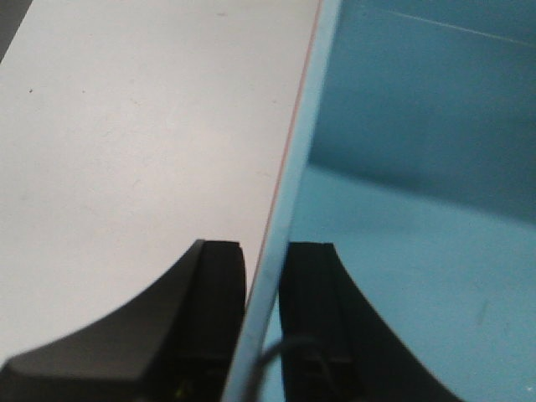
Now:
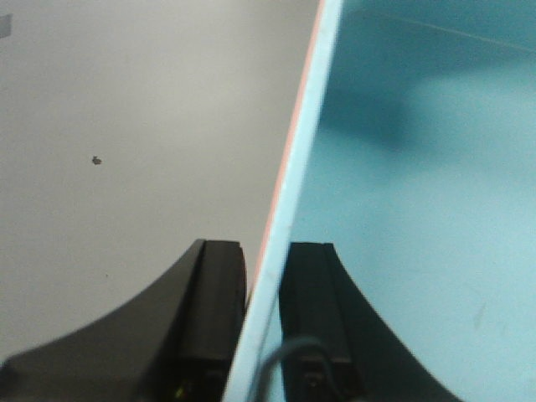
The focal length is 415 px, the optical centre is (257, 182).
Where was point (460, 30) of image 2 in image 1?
[463, 25]
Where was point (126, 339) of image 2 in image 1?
on the gripper
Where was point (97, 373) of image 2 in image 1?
on the gripper
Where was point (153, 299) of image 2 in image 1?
on the gripper
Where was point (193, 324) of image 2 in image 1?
on the gripper
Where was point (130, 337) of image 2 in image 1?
on the gripper
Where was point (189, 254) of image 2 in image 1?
on the gripper
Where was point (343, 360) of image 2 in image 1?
on the gripper
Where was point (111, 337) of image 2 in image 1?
on the gripper
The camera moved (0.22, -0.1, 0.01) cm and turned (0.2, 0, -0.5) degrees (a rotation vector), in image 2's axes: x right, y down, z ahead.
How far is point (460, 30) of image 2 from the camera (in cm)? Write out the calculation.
Match in image 1: (463, 25)
Lens distortion: small
Without the rotation = (463, 25) rotated by (-0.2, 0, 0.5) degrees = (464, 28)
Parallax in x = 464 − 460 = 4 px, too small to triangulate
Estimated depth ≈ 20.0 cm
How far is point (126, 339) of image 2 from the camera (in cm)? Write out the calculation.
Match in image 1: it moves with the camera, so can't triangulate
Estimated depth ≈ 7.0 cm
